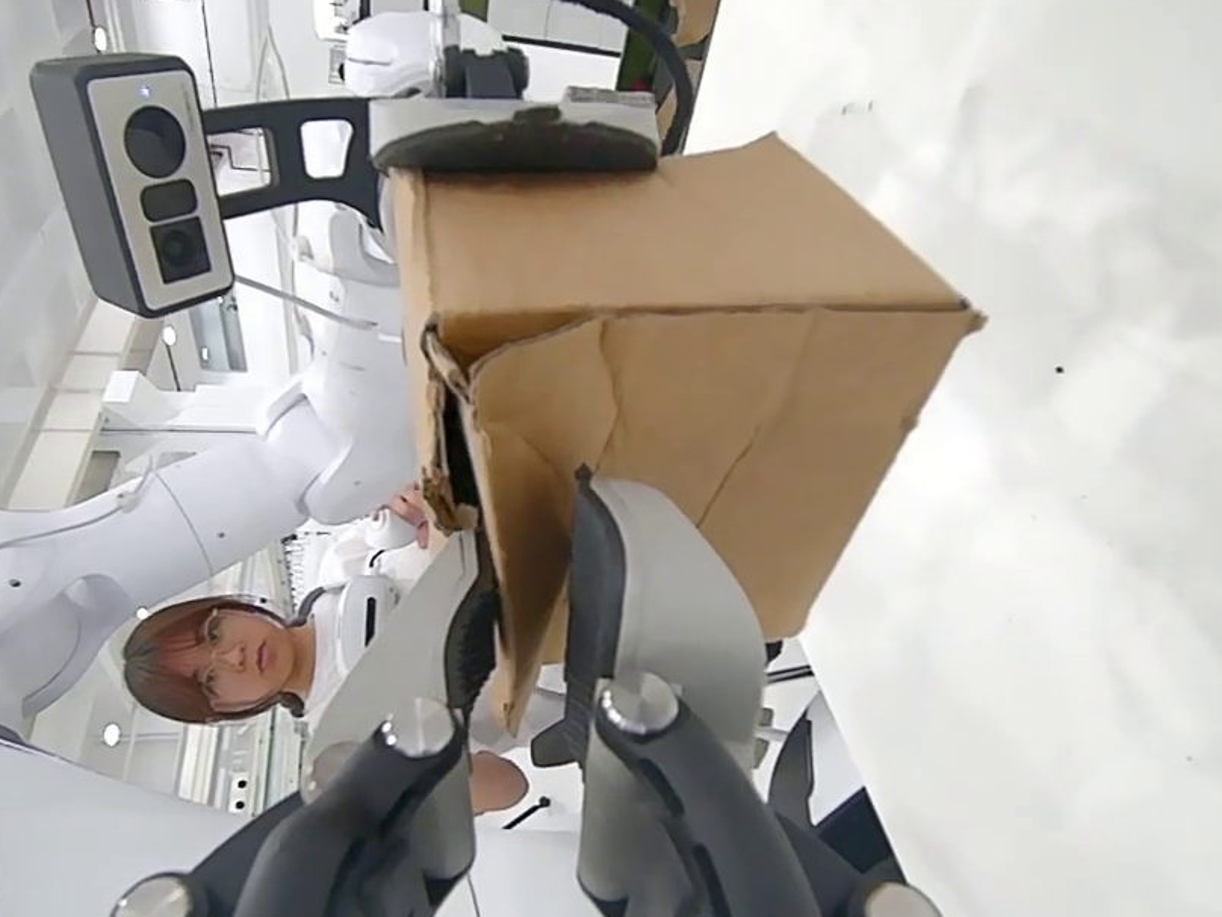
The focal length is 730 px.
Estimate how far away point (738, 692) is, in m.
0.09
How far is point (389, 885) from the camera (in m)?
0.07
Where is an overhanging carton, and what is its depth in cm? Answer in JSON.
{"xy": [713, 332], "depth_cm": 10.7}
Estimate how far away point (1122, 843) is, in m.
0.24
